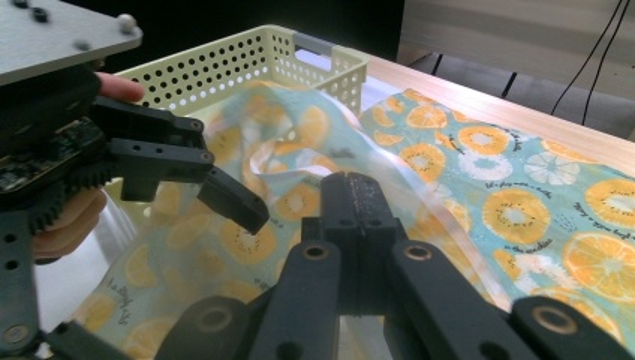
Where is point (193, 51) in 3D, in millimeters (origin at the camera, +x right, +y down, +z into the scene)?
(-160, -166, 422)

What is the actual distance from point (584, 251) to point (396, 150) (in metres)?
0.174

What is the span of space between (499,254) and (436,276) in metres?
0.222

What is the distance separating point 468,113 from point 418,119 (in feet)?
0.388

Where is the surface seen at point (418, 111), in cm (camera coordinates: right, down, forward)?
(11.5, -7.7, 36.9)

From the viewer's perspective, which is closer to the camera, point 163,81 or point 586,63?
point 163,81

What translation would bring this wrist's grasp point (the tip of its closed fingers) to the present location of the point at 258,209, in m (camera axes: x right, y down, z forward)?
(-0.040, 0.010, 0.063)

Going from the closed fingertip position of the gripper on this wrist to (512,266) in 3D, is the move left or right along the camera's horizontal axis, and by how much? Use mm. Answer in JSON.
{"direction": "right", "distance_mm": 136}

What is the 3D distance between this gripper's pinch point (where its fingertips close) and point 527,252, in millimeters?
207

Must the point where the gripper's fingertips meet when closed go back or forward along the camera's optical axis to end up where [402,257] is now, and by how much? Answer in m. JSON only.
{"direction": "back", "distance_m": 0.044}

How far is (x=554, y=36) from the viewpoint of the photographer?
45.69 inches

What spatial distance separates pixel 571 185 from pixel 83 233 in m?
0.352

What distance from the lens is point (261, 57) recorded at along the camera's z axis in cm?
49.3

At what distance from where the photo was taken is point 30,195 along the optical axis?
0.126 meters

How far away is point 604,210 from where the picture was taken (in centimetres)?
24.8

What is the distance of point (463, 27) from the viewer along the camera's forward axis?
139.9 centimetres

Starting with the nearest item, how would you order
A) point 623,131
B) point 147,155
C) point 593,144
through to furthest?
point 147,155
point 593,144
point 623,131

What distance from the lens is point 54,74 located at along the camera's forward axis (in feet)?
0.392

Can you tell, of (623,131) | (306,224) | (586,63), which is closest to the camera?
(306,224)

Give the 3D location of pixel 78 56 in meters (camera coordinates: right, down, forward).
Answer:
(-0.077, -0.040, 0.104)

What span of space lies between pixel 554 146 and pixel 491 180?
0.251ft

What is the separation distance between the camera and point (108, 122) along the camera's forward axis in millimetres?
163

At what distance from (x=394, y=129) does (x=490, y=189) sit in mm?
120

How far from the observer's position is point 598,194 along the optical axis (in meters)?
0.258

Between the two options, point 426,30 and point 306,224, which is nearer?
point 306,224

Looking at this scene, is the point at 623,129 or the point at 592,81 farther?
the point at 623,129

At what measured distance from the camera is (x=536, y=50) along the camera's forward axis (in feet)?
4.021
